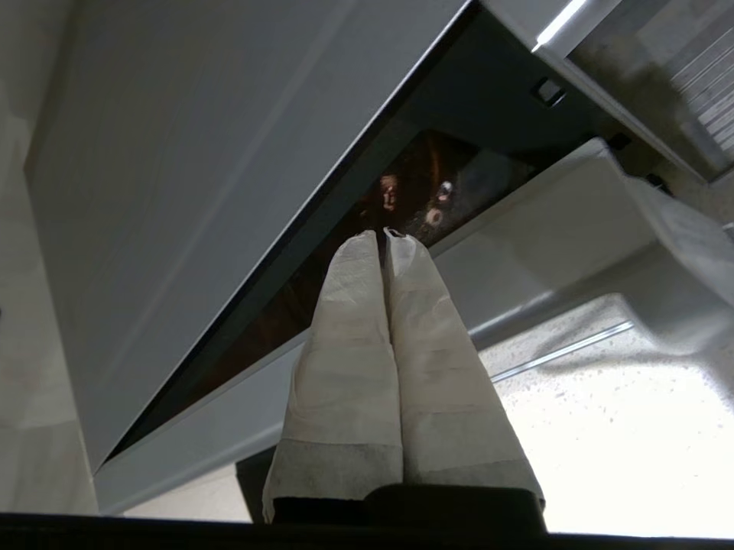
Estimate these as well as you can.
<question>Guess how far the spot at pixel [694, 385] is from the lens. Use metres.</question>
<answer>0.347</answer>
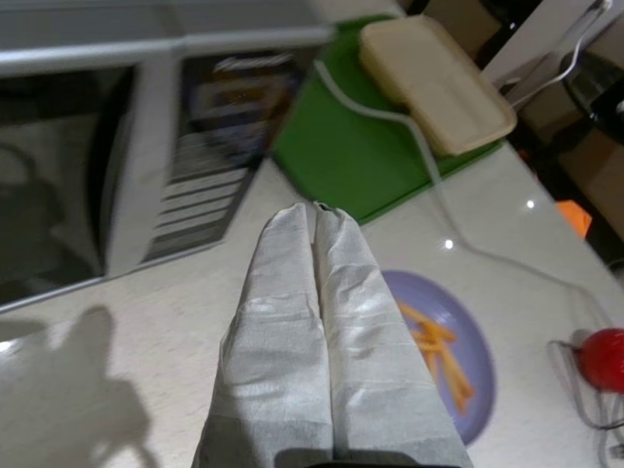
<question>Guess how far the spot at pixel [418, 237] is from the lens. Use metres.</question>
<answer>0.642</answer>
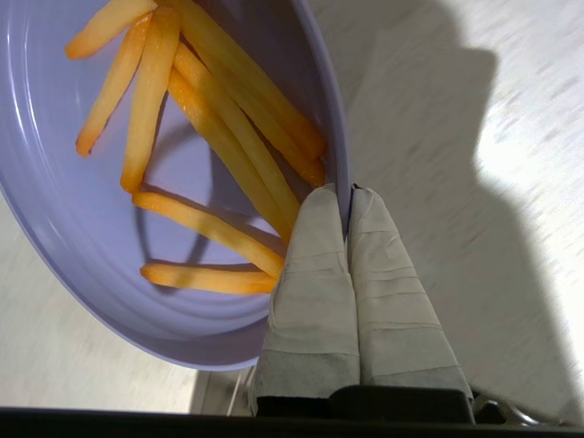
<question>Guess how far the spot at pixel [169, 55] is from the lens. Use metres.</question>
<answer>0.167</answer>
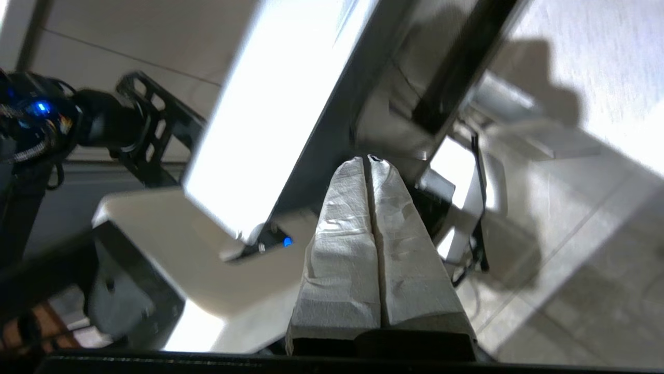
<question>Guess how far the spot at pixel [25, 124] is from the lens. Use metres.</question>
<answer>0.400</answer>
